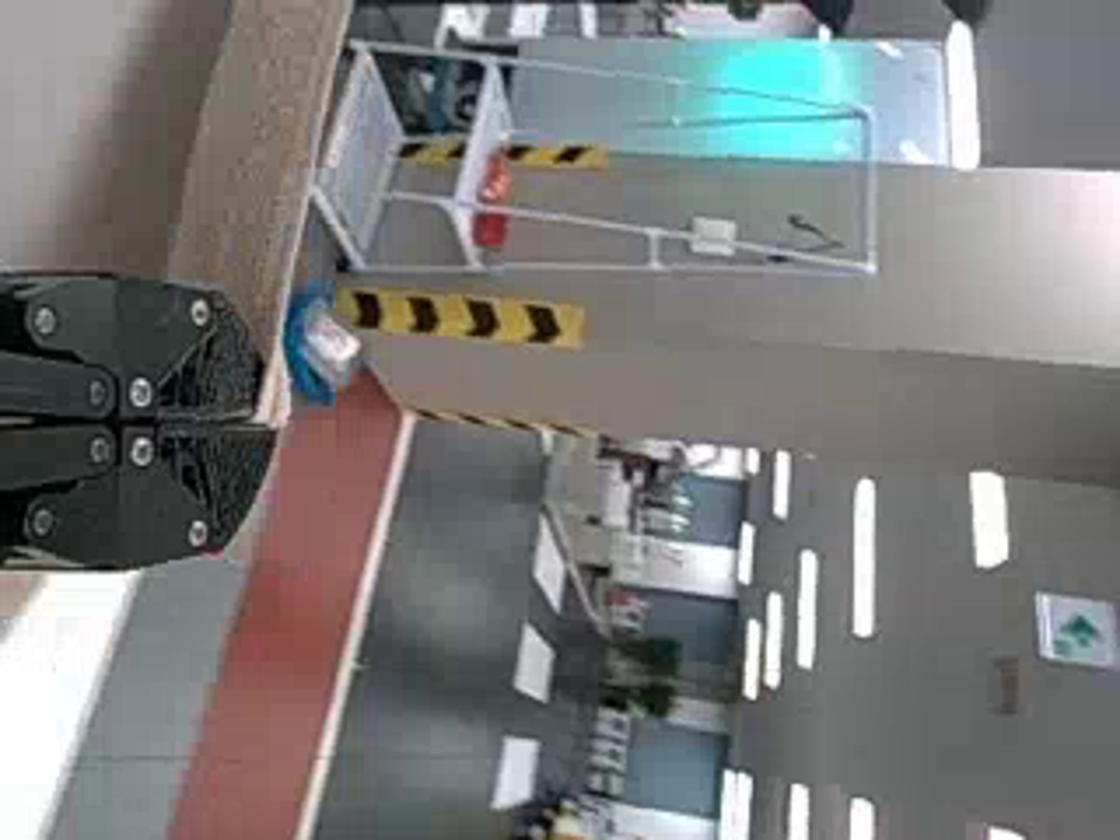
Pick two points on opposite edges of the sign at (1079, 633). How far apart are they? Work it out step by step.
Actual span ≈ 21.0 cm
Edge pixels: (1079, 600), (1079, 663)
Span in the image = 663 - 600 = 63 px
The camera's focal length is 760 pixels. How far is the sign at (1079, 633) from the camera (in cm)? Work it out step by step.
Depth = focal length × actual span / span in the image = 760 × 21.0 / 63 = 253.3 cm
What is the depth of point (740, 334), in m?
2.159
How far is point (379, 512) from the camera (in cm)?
310.3
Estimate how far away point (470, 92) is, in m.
2.737
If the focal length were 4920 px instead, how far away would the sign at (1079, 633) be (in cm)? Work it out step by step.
Depth = focal length × actual span / span in the image = 4920 × 21.0 / 63 = 1640.0 cm
